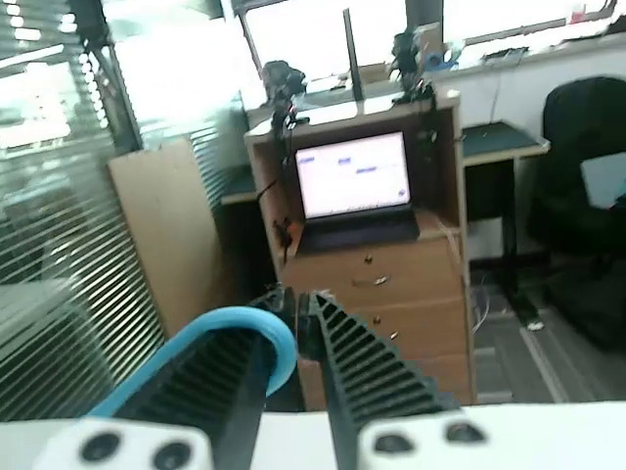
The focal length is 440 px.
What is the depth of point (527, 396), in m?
1.434
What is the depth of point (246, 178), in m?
1.781
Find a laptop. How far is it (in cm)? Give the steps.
Position in the image: (355, 193)
Edges: (302, 200), (407, 185)
Span in the image = √((407 - 302)² + (200 - 185)²) = 106 px
Physical span ≈ 31.3 cm
Distance from the camera = focal length × physical span / span in the image = 440 × 31.3 / 106 = 129.9 cm
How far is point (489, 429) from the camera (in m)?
0.078
